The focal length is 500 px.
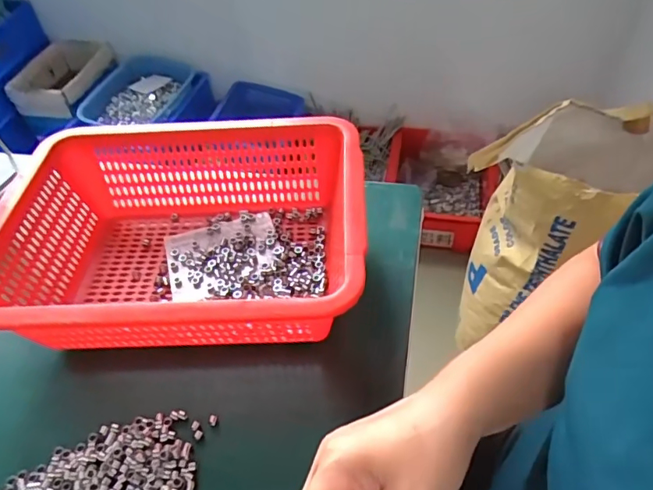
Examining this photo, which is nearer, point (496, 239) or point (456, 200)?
point (496, 239)

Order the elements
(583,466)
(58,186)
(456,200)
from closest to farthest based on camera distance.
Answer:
(583,466), (58,186), (456,200)

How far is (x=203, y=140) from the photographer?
50.8 centimetres

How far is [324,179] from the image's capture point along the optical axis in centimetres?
52.5

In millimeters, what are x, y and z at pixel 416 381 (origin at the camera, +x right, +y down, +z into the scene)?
(222, 334, 1223)

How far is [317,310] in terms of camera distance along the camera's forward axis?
1.116ft

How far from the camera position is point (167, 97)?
5.764 feet

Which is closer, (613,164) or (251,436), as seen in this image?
(251,436)

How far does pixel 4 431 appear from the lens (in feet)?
1.335

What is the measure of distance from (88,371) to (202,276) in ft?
0.408

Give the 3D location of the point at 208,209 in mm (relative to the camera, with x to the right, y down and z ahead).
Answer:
(-126, -38, 546)

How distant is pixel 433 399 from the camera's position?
286 mm

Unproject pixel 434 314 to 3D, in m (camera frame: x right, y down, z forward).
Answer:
(0.291, 0.187, 1.340)

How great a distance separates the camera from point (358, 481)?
25.9cm

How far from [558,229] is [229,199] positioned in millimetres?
612

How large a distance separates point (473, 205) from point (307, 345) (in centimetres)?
131.6

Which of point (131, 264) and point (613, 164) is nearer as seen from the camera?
point (131, 264)

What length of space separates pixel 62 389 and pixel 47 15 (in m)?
1.978

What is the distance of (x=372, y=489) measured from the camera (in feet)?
0.856

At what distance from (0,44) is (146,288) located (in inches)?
65.79

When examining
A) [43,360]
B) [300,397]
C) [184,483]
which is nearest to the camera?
[184,483]

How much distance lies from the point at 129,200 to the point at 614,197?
2.337ft

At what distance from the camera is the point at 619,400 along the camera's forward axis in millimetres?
221
